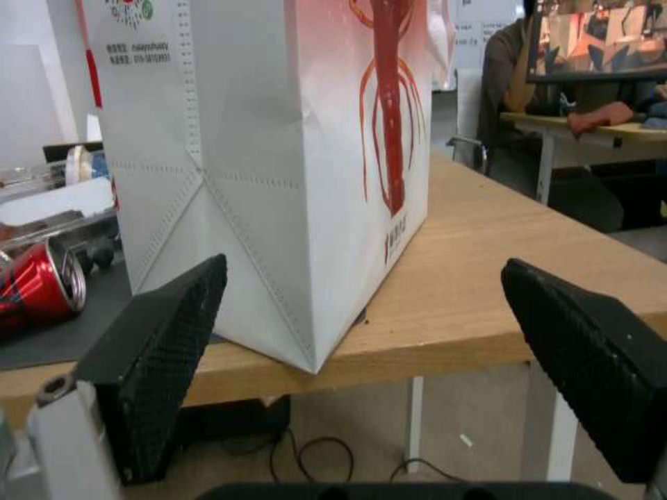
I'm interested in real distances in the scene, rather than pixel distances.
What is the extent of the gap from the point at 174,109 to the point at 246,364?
0.137m

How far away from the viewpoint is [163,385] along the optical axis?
8.1 cm

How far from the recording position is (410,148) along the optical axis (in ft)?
1.077

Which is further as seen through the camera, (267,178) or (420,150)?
(420,150)

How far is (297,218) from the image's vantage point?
0.628 ft

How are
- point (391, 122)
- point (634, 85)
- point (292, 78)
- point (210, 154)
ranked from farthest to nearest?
point (634, 85) → point (391, 122) → point (210, 154) → point (292, 78)

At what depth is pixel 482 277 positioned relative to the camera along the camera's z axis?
29.1 centimetres

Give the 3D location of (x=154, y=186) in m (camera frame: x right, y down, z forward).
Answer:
(-0.134, -0.038, 0.250)

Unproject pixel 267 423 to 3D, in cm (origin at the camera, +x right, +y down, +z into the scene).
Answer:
(-22.7, 43.0, 113.1)

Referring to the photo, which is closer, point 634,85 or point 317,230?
point 317,230

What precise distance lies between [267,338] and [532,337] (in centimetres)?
16.4

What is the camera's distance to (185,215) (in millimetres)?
242

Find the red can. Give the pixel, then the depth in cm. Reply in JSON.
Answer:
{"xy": [38, 289], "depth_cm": 26.4}

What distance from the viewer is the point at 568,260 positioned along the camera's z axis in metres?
0.314

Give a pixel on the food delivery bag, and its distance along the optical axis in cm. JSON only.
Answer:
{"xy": [278, 173], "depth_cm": 19.0}

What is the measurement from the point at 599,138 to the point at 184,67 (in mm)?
1205

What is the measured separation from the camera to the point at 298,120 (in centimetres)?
17.5

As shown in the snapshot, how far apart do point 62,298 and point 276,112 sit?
23.0cm

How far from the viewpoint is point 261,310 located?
22.3cm
